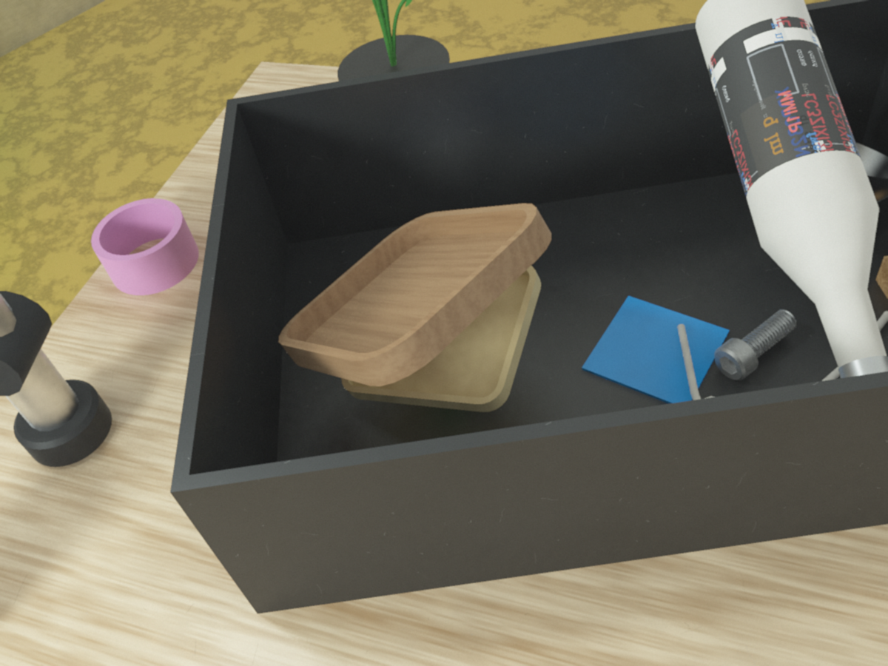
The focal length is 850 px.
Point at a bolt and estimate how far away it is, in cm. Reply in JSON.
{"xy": [752, 345], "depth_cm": 67.4}
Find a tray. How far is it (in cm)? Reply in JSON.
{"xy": [414, 291], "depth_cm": 62.9}
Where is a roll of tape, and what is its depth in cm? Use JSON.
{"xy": [140, 231], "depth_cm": 88.7}
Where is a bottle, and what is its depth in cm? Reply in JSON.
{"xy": [798, 163], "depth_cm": 55.1}
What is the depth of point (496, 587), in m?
0.60
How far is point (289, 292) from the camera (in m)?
0.82
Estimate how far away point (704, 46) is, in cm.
63.0
